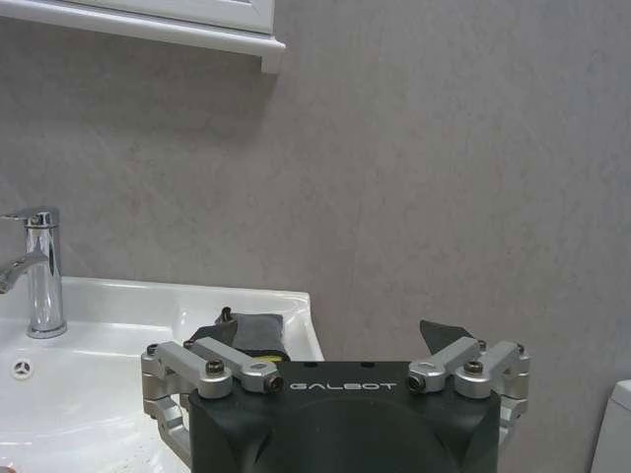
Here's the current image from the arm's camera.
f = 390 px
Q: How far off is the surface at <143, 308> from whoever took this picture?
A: 62.1 cm
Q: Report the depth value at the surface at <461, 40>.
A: 64.4 cm
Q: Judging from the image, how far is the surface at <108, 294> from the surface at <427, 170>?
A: 58.0 cm
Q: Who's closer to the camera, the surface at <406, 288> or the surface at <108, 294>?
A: The surface at <108, 294>
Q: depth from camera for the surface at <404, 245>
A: 70.1 cm
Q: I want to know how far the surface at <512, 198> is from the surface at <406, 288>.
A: 26.1 cm
